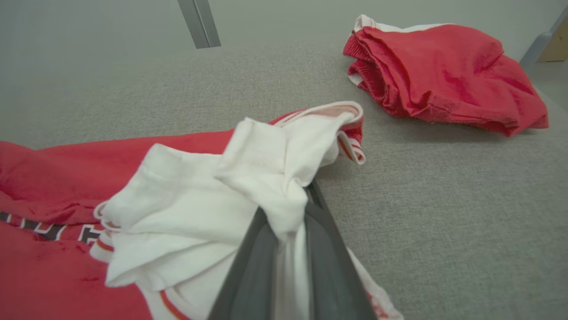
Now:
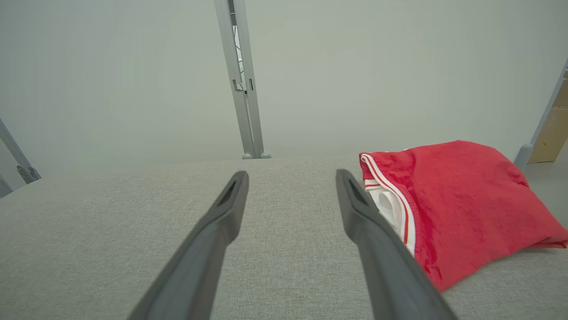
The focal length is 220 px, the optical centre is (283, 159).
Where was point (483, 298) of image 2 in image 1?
[466, 216]
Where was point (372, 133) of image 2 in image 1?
[359, 15]
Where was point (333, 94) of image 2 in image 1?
out of view
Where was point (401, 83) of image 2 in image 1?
out of view
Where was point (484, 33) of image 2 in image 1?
out of view
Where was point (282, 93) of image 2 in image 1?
out of view
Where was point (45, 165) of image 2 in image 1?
out of view
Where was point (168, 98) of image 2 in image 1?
out of view
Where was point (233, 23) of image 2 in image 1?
out of view
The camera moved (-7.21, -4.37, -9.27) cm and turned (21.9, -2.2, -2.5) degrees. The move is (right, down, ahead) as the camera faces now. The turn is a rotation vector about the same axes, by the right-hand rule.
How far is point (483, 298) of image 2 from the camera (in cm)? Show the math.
In image 1: (466, 216)
Lens distortion: too large to triangulate
Estimated depth ≈ 20.8 cm
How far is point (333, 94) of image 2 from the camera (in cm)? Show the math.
In image 1: out of view, so can't triangulate
Estimated depth ≈ 69.9 cm
